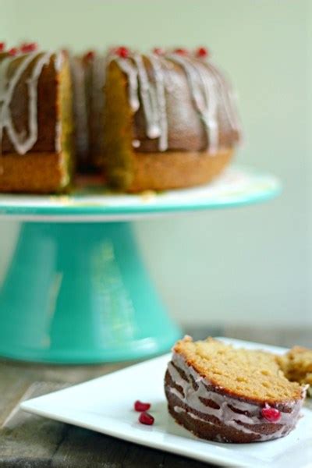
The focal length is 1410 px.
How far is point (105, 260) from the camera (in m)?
1.019
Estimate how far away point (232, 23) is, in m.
1.170
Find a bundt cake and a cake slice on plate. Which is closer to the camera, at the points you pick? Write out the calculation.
Bundt cake: at (167, 119), depth ≈ 99.2 cm
Cake slice on plate: at (230, 393), depth ≈ 78.1 cm
Compare the depths: 78.1 < 99.2
Answer: cake slice on plate
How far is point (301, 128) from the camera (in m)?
1.179
